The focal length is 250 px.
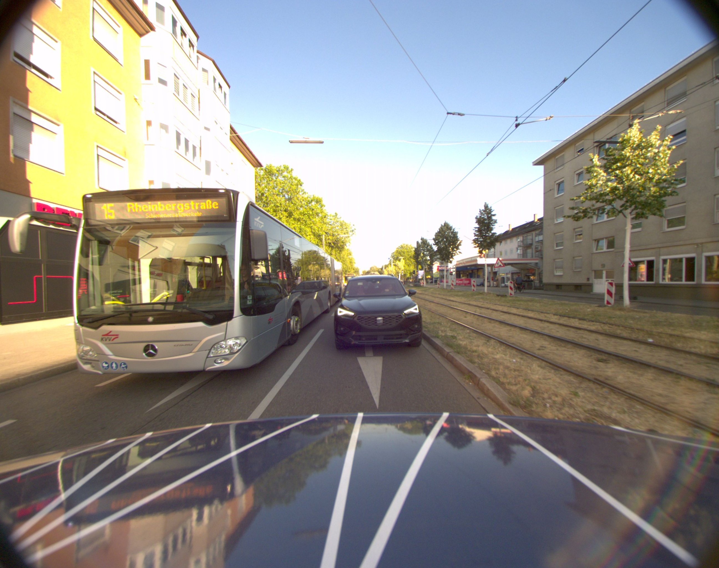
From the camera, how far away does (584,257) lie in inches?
906

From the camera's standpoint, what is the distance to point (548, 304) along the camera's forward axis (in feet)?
42.8

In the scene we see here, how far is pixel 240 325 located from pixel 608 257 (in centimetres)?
2837

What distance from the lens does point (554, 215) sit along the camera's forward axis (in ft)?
87.0

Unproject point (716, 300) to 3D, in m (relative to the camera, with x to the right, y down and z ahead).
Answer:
(20.32, 0.78, 14.43)

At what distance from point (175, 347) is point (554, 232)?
33162 mm

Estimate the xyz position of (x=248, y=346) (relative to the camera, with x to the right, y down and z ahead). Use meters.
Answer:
(-1.62, 0.86, 3.64)

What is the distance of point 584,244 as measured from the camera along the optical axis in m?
23.0

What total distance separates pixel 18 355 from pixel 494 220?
79.0ft

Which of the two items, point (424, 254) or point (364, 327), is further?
point (424, 254)

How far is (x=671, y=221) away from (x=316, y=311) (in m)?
26.2

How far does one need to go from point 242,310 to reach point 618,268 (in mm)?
27674

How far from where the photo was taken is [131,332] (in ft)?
10.9

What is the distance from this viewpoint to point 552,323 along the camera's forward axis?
26.7 feet

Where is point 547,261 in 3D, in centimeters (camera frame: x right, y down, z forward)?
(2038, -277, 2760)

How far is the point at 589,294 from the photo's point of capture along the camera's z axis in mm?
20288

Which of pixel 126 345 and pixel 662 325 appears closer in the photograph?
pixel 126 345

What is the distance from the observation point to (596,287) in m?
22.2

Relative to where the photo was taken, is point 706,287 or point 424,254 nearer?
point 706,287

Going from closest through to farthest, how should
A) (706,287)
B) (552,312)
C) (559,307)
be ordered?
(552,312) → (559,307) → (706,287)

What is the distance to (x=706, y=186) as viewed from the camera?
14917mm

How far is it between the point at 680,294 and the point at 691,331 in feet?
50.2

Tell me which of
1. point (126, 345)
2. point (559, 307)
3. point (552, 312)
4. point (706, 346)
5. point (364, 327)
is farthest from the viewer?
point (559, 307)
